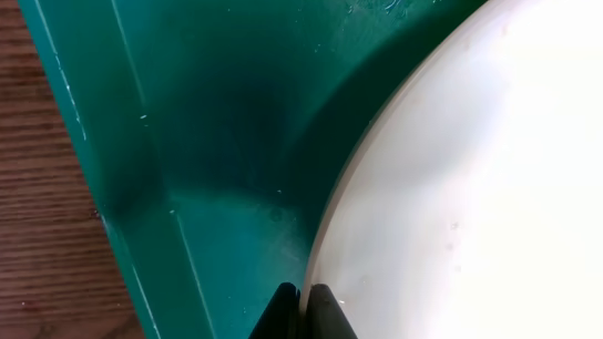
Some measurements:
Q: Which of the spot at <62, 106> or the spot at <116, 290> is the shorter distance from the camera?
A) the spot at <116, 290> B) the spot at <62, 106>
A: B
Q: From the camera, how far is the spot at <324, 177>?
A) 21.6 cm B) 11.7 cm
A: B
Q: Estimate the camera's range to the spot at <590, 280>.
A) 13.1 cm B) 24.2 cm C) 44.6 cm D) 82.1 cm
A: A
